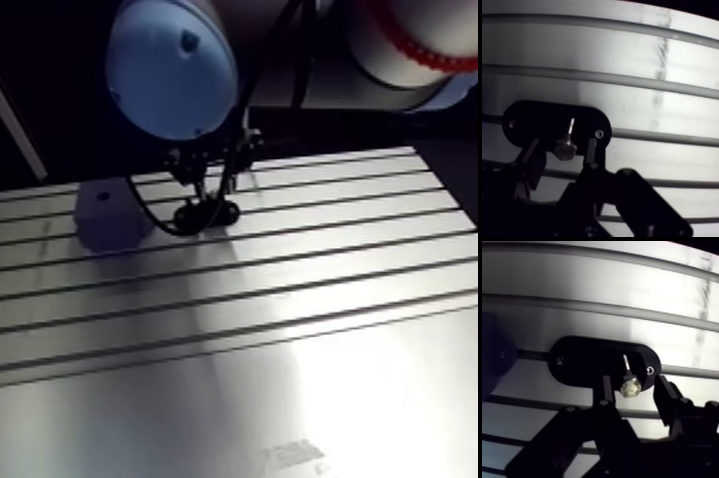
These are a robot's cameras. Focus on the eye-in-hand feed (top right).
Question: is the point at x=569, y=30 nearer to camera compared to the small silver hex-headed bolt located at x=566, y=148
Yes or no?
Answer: No.

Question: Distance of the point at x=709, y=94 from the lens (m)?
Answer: 0.224 m.

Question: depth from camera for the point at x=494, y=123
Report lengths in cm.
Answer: 22.8 cm.

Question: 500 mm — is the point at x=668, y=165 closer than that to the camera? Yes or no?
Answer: Yes.

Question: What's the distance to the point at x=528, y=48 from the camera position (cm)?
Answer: 21.1 cm.

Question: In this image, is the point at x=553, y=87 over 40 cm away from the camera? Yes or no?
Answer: No.

